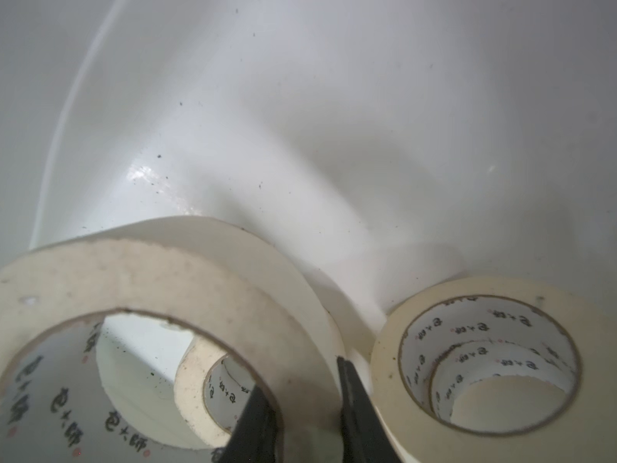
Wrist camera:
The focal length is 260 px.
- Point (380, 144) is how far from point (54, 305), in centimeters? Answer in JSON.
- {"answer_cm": 15.7}
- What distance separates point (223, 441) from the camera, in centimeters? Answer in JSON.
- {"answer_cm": 15.2}
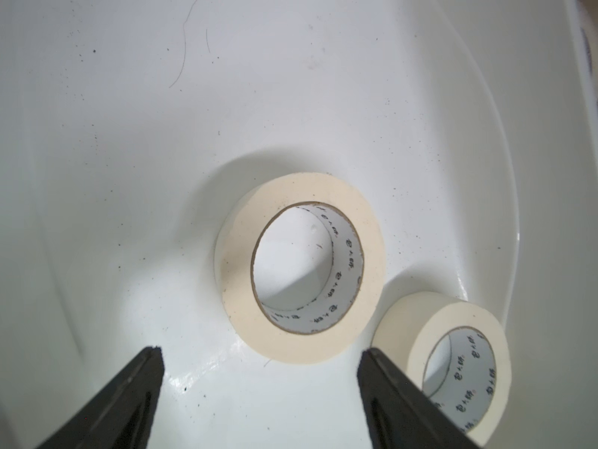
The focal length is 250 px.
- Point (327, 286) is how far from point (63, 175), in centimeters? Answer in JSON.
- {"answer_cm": 18.7}
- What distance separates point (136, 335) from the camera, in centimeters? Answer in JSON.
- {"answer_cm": 14.9}
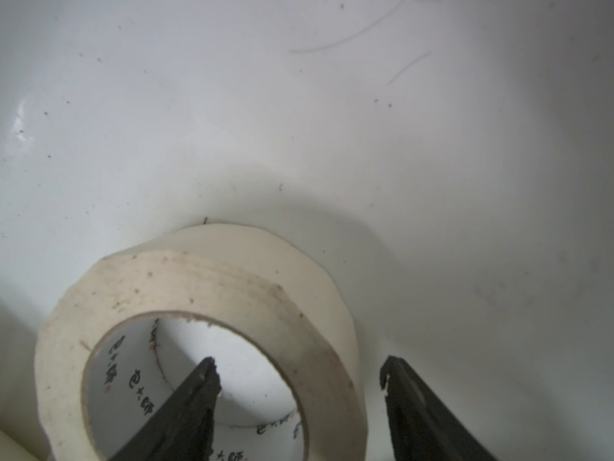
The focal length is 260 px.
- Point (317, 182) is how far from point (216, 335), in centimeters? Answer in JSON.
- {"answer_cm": 8.1}
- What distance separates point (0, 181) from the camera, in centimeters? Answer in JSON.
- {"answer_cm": 11.1}
